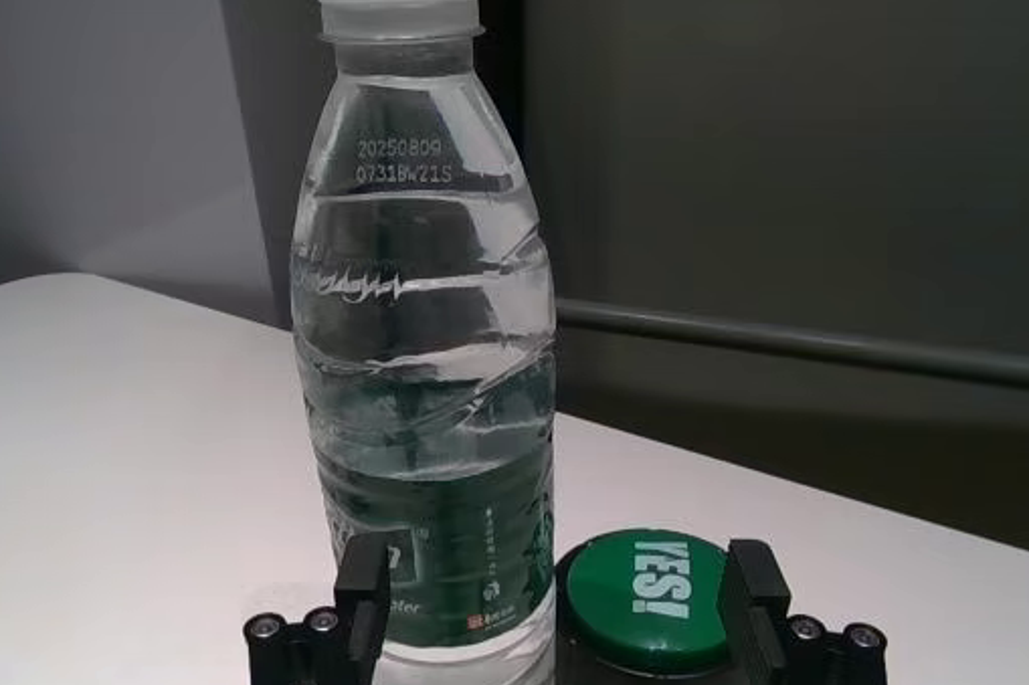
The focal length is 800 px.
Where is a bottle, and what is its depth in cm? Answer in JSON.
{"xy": [421, 261], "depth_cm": 15.1}
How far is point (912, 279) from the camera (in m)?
0.75
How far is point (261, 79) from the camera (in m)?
0.53
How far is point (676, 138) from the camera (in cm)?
77.3
